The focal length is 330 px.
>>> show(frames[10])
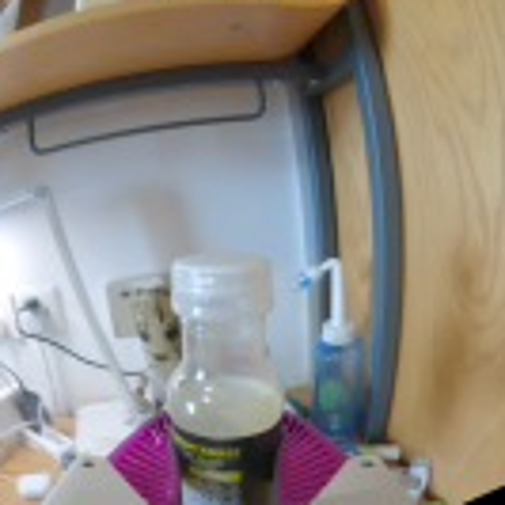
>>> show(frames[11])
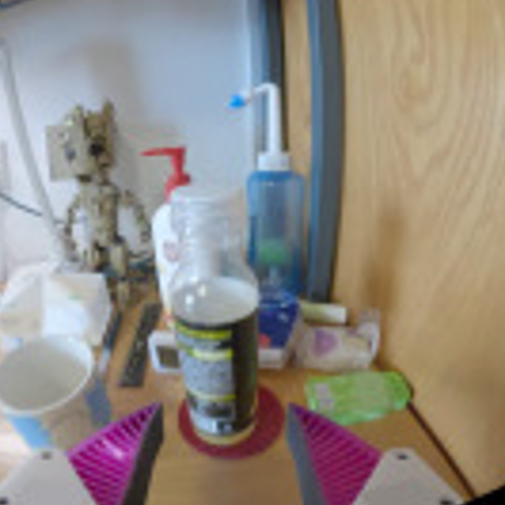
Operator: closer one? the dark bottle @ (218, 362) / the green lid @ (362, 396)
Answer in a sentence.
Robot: The dark bottle sits closer.
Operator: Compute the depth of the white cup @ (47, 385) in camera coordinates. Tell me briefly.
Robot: Roughly 21.9 cm from the viewpoint.
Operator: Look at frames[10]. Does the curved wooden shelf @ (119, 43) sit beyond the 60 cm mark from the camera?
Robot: no
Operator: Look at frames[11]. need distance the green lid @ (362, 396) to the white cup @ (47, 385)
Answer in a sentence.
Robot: I get 26.6 cm.
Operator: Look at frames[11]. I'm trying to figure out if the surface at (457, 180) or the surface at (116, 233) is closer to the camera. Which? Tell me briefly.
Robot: The surface at (457, 180), by the look of it.
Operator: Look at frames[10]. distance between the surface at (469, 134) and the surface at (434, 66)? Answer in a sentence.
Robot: It's about 7.3 cm.
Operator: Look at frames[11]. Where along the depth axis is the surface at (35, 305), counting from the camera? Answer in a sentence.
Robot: I'd say 31.0 cm.
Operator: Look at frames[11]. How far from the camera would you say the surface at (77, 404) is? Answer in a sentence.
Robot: It's roughly 16.9 cm from the lens.
